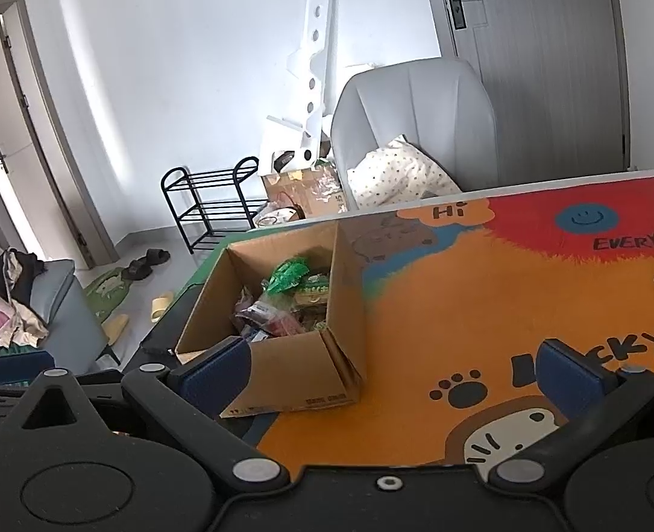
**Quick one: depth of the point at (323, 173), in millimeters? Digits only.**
2055

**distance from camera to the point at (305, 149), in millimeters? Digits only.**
2180

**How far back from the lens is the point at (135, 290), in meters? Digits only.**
2.516

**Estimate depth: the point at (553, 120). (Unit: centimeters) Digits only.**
189.9

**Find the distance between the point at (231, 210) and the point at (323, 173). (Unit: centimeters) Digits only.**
83.5

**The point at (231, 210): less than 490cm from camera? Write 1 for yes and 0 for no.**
1

